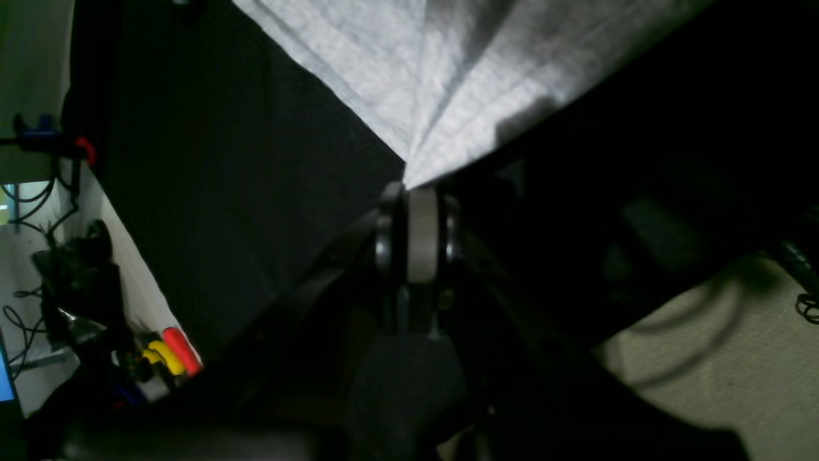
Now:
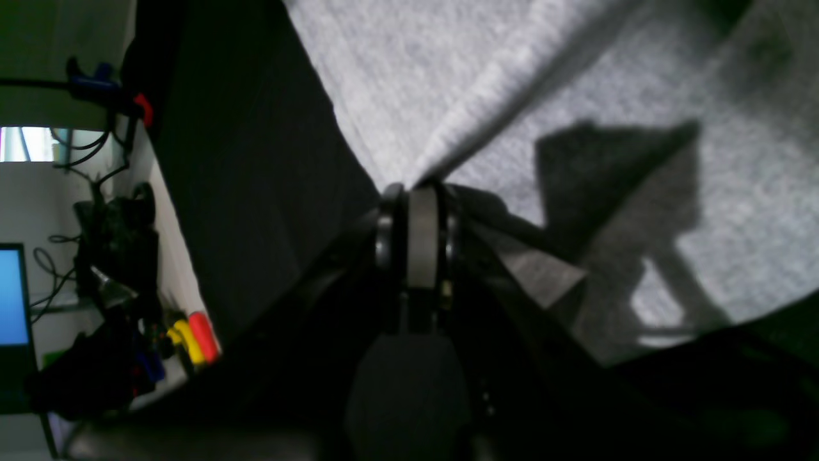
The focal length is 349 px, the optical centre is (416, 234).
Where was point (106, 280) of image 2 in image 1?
[74, 319]
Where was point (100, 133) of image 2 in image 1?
[46, 182]
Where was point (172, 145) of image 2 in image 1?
[121, 178]
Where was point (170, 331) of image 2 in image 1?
[146, 353]
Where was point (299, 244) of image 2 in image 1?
[254, 236]
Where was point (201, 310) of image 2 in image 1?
[174, 325]
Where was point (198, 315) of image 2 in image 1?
[171, 331]
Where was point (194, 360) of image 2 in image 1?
[175, 373]
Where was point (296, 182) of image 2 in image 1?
[243, 184]
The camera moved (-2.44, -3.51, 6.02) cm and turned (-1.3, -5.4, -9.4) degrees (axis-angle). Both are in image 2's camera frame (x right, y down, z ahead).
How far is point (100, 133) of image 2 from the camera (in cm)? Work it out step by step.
In image 1: (46, 182)
Lens distortion: too large to triangulate
Depth by eye ≈ 69.7 cm
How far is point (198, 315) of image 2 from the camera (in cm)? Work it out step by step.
In image 1: (171, 331)
Lens distortion: small
Without the rotation = (171, 331) rotated by (1.3, 5.4, 9.4) degrees = (207, 281)
Parallax in y = 281 - 315 = -34 px
Pixels from centre = 281 - 234 = 47 px
Depth = (focal length · move down - pixels from centre · move ahead) / parallax = (349 · (-3.51) - 47 · 6.02) / (-34) = (-1224.99 - 282.94) / (-34) = -1507.93 / (-34) = 44.4 cm
